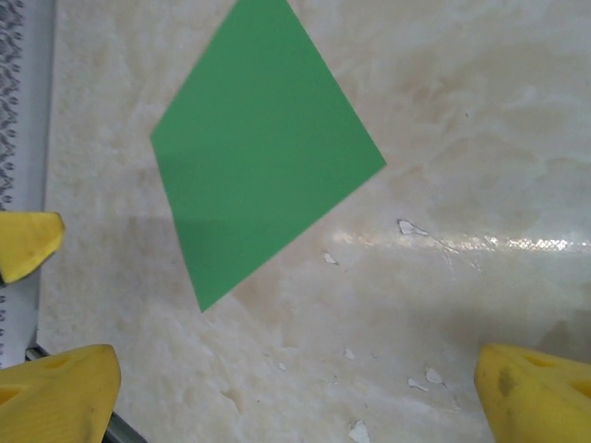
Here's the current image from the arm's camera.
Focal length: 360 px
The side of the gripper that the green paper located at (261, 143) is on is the left.
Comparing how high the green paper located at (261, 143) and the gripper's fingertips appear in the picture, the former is higher.
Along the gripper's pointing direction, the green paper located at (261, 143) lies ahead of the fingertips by 7.5 inches.
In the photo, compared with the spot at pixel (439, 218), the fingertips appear lower.
